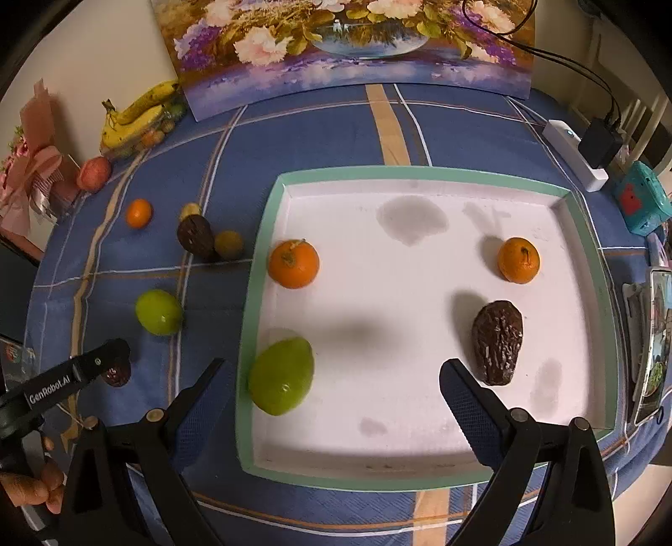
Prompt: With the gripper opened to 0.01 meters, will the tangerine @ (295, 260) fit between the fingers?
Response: No.

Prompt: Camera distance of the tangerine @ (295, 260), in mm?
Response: 170 millimeters.

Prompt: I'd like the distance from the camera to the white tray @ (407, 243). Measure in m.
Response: 0.195 meters.

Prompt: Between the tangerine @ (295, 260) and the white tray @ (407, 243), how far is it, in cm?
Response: 8.8 centimeters.

